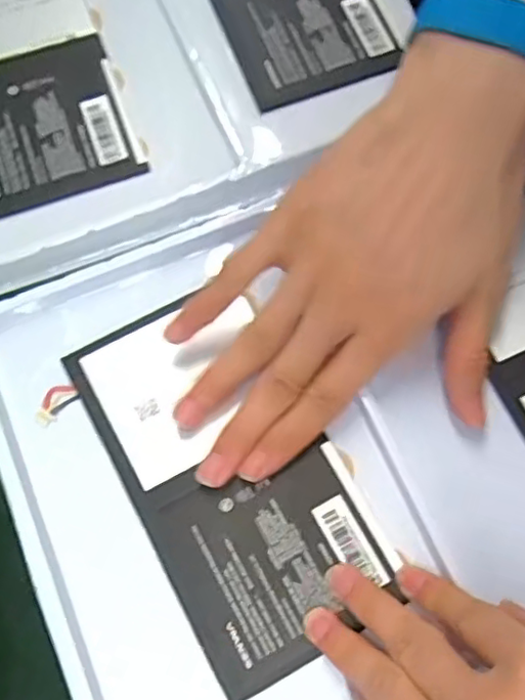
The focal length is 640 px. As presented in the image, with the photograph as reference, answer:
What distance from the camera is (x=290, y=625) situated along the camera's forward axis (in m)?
0.258

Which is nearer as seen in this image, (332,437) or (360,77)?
(332,437)

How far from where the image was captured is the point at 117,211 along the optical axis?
1.107 ft

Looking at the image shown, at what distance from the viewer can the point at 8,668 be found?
0.264m

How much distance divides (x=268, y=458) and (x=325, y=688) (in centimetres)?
9.9

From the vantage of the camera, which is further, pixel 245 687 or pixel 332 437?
pixel 332 437

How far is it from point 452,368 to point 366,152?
0.097m

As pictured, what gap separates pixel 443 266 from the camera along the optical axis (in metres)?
0.258

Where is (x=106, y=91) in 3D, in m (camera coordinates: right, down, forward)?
(-0.081, -0.135, 0.367)

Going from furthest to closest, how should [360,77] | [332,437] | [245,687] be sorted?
1. [360,77]
2. [332,437]
3. [245,687]

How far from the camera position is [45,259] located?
0.330 m

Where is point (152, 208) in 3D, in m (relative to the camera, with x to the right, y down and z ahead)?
(-0.053, -0.068, 0.333)

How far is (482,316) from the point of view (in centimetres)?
27.1

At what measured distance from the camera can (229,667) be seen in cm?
25.4

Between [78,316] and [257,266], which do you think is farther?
[78,316]

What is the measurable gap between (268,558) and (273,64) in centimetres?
26.1

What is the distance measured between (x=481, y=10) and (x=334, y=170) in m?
0.075

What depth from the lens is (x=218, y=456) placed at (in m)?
0.277

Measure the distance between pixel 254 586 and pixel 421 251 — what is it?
0.508 feet

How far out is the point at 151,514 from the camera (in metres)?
0.282

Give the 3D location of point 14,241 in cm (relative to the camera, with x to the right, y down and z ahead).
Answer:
(-11.9, -5.1, 33.3)

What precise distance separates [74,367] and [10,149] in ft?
0.417

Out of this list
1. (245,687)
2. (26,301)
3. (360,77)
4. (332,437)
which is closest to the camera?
(245,687)
